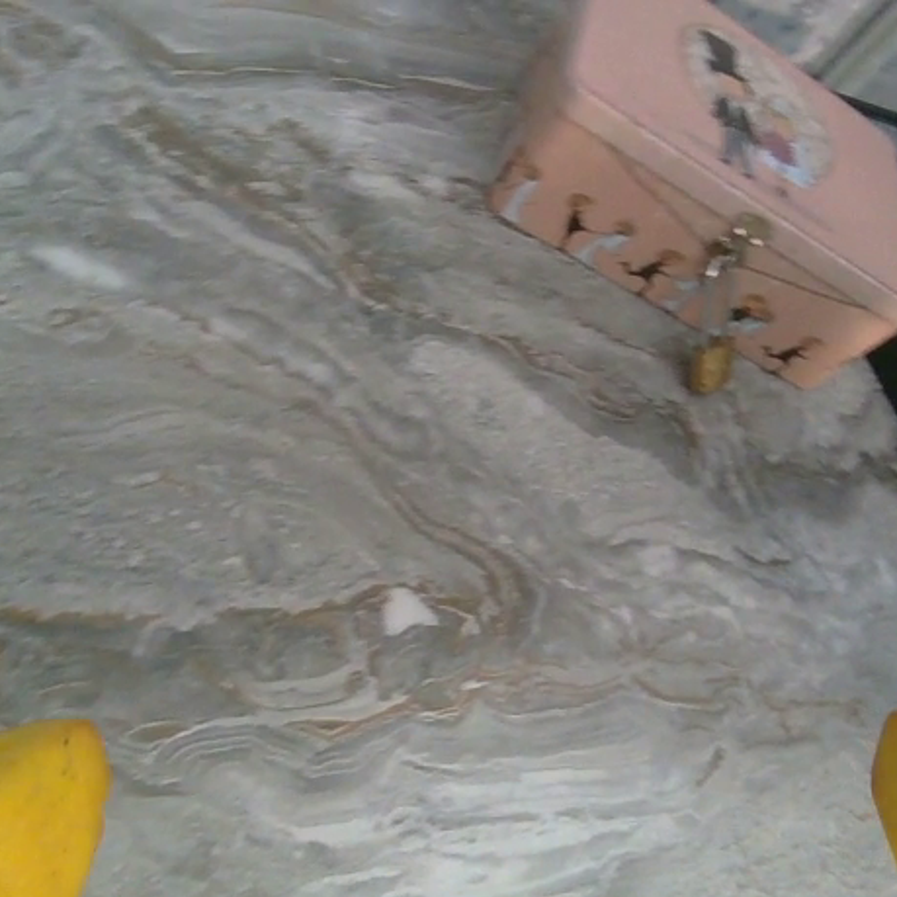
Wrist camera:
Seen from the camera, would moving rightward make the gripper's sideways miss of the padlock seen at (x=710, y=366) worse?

No.

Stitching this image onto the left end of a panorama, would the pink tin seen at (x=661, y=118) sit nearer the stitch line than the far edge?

Yes.

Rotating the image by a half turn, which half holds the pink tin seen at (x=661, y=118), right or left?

Left.

